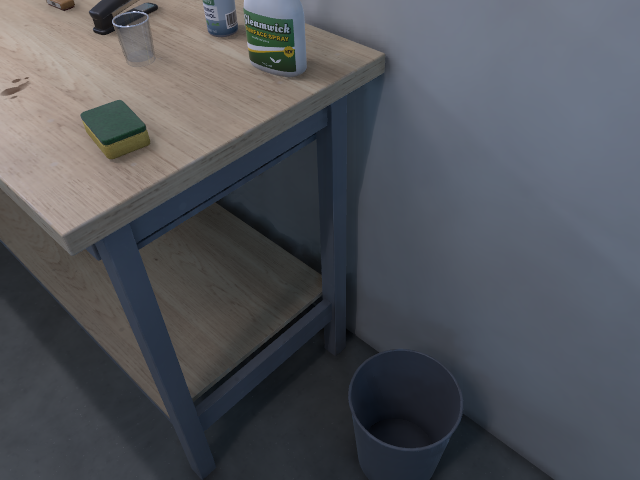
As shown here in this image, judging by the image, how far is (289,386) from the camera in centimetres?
152.4

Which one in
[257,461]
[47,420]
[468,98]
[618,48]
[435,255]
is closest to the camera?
[618,48]

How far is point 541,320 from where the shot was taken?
1079 mm

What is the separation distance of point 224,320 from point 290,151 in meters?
0.506

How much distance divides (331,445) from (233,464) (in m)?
0.242

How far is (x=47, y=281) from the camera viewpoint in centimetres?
148.9

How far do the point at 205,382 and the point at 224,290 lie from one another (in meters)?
0.268

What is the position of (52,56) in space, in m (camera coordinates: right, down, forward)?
(-0.482, -0.331, 1.022)

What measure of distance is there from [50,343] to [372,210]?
1.044 m

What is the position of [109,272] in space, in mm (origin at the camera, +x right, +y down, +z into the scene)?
(-322, 50, 868)

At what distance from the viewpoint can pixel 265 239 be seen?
1.579 meters

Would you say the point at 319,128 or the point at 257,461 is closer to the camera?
the point at 319,128

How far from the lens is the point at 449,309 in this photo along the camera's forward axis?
1.262 metres

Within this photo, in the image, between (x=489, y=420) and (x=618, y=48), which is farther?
(x=489, y=420)

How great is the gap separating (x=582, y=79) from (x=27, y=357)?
5.116 feet

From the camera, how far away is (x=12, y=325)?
1699 millimetres

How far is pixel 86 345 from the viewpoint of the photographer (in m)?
1.639

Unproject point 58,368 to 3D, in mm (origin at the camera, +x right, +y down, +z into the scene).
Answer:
(-731, 359, 1586)

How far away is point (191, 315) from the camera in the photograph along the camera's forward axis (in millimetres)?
1394

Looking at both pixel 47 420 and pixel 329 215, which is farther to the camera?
pixel 47 420

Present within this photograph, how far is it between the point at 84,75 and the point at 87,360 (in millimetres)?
924

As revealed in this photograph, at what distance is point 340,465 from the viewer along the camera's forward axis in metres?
1.365

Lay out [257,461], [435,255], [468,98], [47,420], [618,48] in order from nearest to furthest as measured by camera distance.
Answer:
[618,48]
[468,98]
[435,255]
[257,461]
[47,420]
